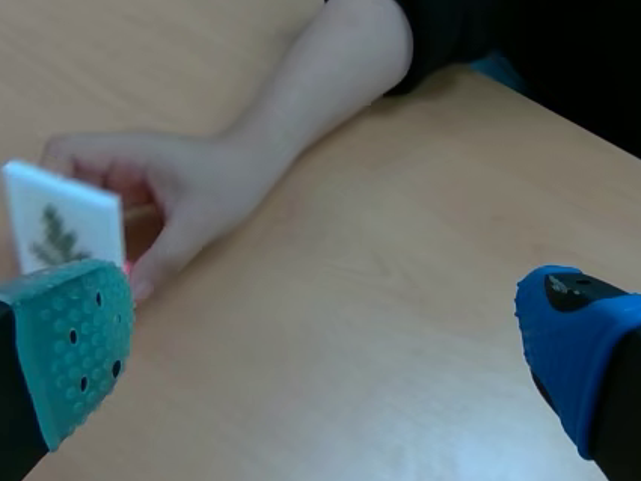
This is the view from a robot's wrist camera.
As for the spot at (189, 148) and the spot at (107, 103), the farther away is the spot at (107, 103).
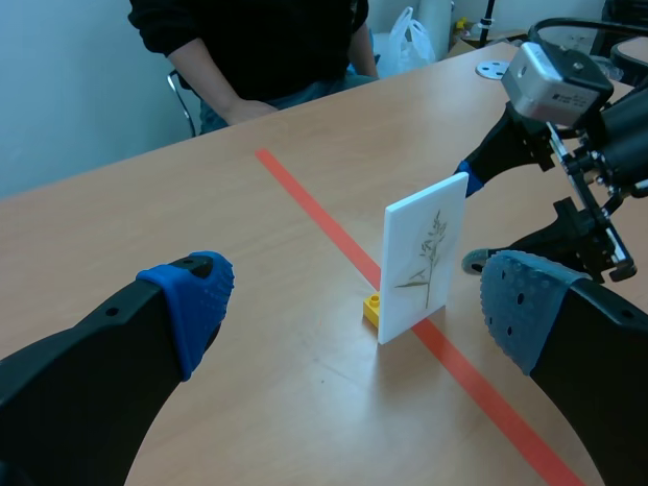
As for the spot at (540, 308) and the spot at (54, 95), the farther away is the spot at (54, 95).
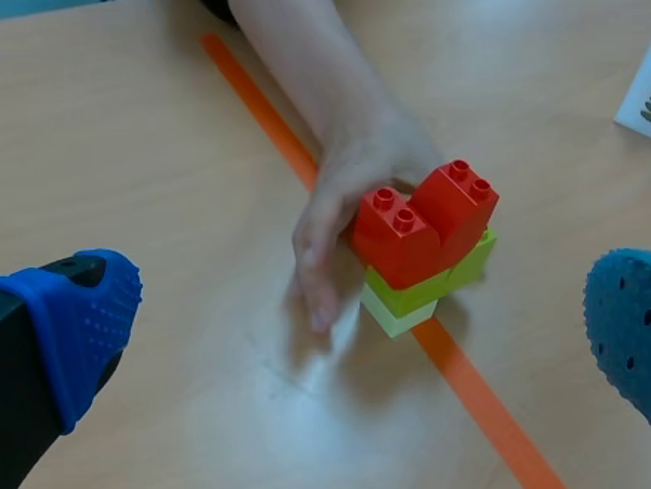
As for the spot at (598, 439) and the spot at (491, 24), the farther away is the spot at (491, 24).
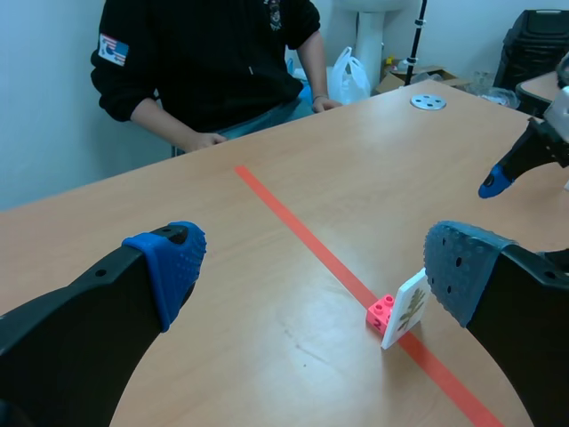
As for the spot at (423, 50) and the spot at (108, 84), the farther away is the spot at (423, 50).
